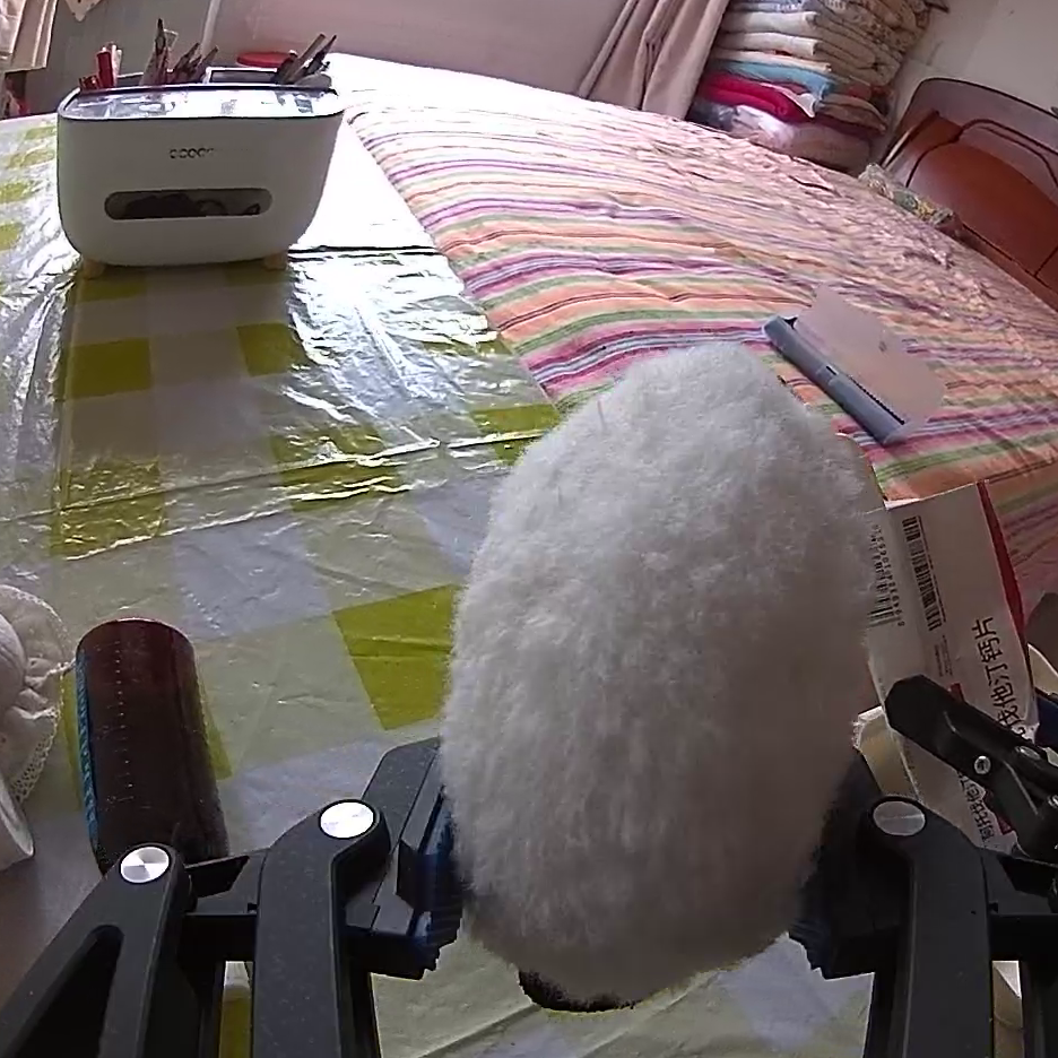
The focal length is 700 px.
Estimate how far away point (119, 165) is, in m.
0.299
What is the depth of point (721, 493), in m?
0.081
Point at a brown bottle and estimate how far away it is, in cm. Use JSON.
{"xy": [146, 760], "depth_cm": 14.8}
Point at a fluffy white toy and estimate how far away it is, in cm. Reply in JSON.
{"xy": [660, 613], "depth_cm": 7.5}
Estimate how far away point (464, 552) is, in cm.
30.1
